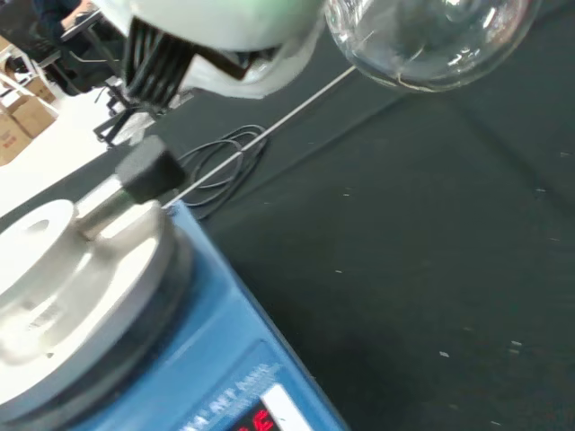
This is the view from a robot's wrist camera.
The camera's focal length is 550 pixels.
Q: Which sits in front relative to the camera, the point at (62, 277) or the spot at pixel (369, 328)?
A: It looks like the point at (62, 277) is nearer.
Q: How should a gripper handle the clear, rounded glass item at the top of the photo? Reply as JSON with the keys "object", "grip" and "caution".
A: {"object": "clear rounded glass item", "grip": "gentle and steady", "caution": "avoid squeezing hard or knocking it, as glass can break"}
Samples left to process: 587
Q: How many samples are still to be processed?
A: 587 samples
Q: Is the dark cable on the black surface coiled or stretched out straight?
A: Loosely coiled
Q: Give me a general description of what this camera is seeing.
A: A blue device with a silvery metal top and a red lit display sits on a black surface, seen at a tilt. Above it are a pale green and white object with a dark ribbed part and a clear, rounded glass item. A dark cable lies in loops behind the device, and there are cardboard boxes on the pale floor in the background.
